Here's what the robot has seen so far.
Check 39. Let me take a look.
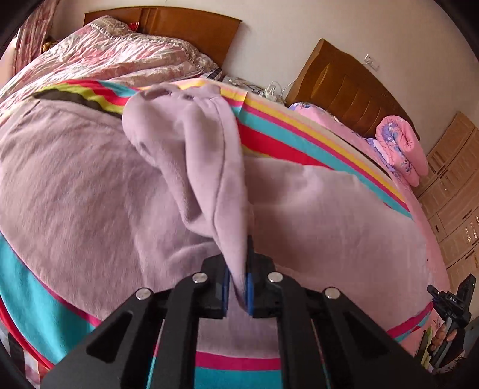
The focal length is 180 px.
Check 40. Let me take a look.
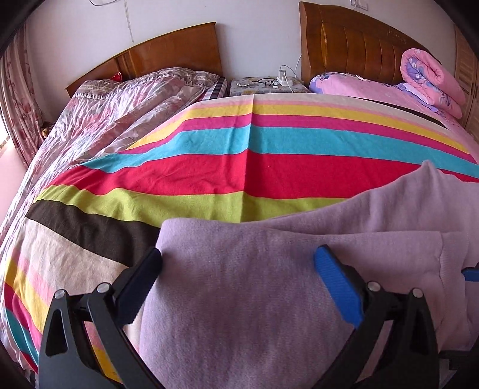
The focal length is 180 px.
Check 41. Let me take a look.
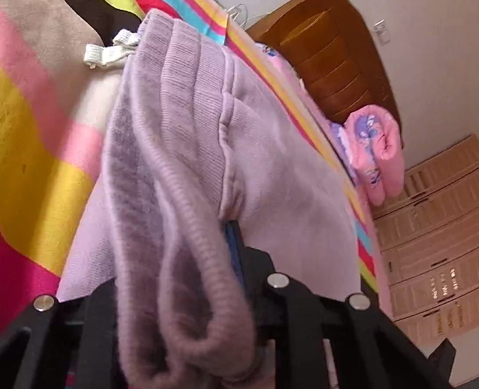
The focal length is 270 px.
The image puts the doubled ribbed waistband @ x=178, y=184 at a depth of 8.8 cm.
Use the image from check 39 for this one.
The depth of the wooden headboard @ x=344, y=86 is 110.1 cm.
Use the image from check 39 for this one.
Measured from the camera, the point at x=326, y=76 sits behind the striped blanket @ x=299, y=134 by 70.4 cm.
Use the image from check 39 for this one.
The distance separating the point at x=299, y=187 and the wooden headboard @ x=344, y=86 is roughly 146.2 cm.
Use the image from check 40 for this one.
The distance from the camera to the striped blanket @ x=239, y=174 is 18.1 cm.
